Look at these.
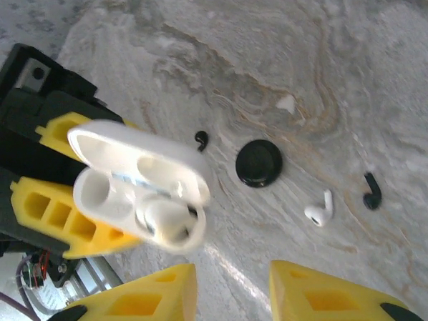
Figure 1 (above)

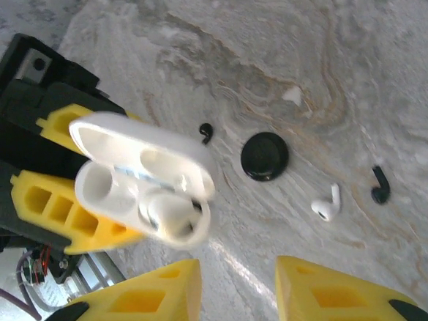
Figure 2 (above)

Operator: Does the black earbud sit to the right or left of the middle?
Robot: Right
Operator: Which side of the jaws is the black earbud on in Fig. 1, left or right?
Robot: Right
